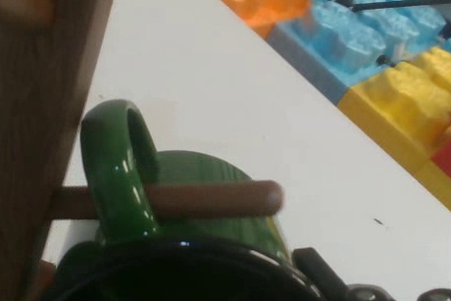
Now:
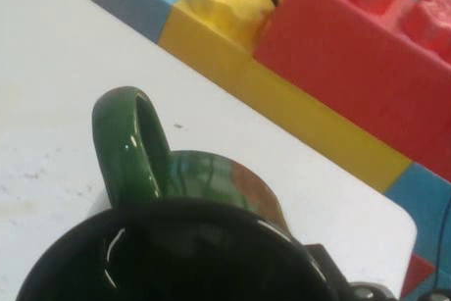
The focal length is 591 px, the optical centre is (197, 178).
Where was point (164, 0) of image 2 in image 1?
[341, 81]
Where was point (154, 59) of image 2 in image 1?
[351, 137]
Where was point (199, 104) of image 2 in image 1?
[399, 199]
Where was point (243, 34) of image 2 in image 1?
[425, 133]
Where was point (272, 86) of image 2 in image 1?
[449, 197]
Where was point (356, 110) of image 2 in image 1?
out of view
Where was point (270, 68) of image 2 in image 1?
out of view
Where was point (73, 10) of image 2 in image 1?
[269, 68]
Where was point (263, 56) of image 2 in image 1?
[446, 161]
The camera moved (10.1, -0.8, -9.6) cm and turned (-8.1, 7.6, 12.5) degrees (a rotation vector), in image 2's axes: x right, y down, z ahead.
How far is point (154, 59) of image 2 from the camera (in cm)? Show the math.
Same point in image 1: (351, 137)
Lens distortion: small
Corrected for the turn = (351, 137) rotated by (8.1, -7.6, -12.5) degrees = (251, 30)
Shift in x = 251 - 154 = 97 px
Pixels from centre = 251 - 197 = 54 px
Depth = (focal length * move right - pixels from centre * move ahead) / shift = (591 * 10.1 - 54 * (-9.6)) / 97 = (5969.1 - (-518.4)) / 97 = 6487.5 / 97 = 66.9 cm
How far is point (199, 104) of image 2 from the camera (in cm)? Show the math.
Same point in image 1: (399, 199)
Lens distortion: small
Corrected for the turn = (399, 199) rotated by (8.1, -7.6, -12.5) degrees = (308, 82)
Shift in x = 308 - 199 = 109 px
Pixels from centre = 308 - 197 = 111 px
Depth = (focal length * move right - pixels from centre * move ahead) / shift = (591 * 10.1 - 111 * (-9.6)) / 109 = (5969.1 - (-1065.6)) / 109 = 7034.7 / 109 = 64.5 cm
